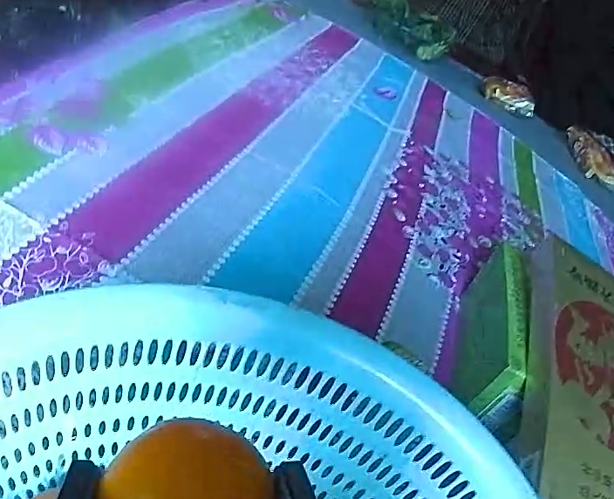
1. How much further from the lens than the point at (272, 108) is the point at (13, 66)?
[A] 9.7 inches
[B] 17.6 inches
[B]
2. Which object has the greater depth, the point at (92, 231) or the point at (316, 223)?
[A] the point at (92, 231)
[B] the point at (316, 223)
[B]
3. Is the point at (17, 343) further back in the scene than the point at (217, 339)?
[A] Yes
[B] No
[B]
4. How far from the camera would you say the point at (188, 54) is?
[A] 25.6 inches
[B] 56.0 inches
[A]
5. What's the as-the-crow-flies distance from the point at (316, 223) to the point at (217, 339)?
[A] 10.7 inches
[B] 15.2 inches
[A]
